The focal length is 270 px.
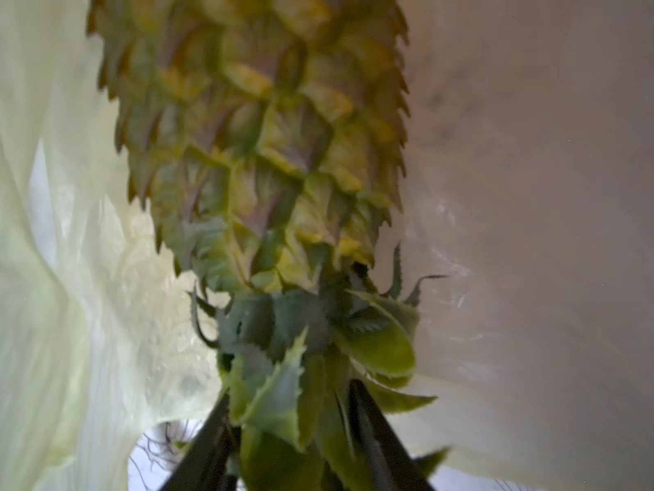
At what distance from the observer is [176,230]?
72 millimetres

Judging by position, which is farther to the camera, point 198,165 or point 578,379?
point 578,379

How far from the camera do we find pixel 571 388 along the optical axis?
0.16 meters

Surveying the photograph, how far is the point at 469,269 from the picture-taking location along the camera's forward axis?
0.501 ft

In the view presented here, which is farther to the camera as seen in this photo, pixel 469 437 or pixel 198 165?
pixel 469 437

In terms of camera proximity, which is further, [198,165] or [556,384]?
[556,384]

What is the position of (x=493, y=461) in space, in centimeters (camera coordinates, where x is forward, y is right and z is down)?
(15.8, 8.6, 10.6)

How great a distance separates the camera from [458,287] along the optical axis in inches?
6.02

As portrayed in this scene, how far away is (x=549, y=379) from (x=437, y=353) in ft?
0.18

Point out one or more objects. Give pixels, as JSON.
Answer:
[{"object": "pineapple", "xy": [262, 127]}]

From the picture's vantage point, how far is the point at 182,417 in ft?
0.49

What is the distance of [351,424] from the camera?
0.08 m

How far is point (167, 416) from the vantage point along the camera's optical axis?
14.8 cm

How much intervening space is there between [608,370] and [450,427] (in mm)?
81

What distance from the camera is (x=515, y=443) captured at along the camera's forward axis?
0.16 m

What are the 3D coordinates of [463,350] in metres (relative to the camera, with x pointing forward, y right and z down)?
(0.155, 0.070, 0.051)

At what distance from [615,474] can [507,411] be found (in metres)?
0.06

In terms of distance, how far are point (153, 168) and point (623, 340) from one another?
219 mm
